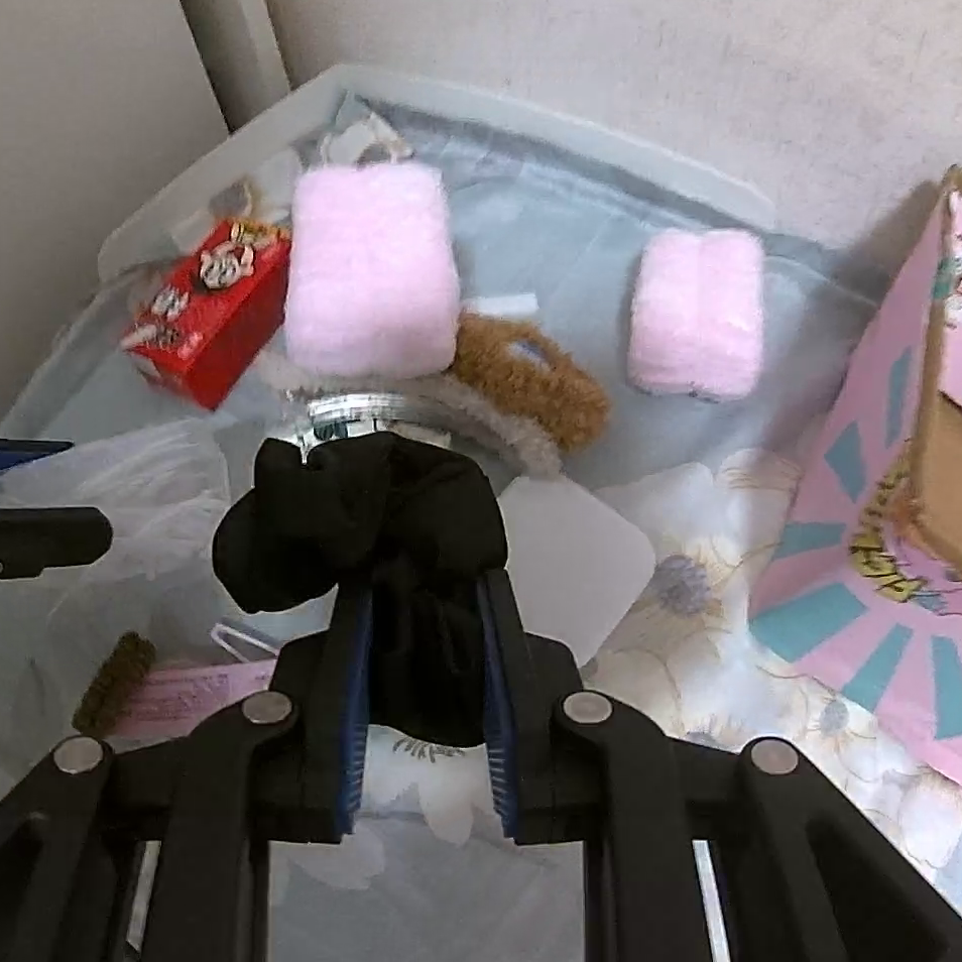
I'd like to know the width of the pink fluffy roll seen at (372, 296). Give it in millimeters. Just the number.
49
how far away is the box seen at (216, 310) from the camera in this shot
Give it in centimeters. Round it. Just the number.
25
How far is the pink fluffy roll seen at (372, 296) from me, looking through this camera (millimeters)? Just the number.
167
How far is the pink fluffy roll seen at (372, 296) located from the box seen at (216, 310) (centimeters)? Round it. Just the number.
12
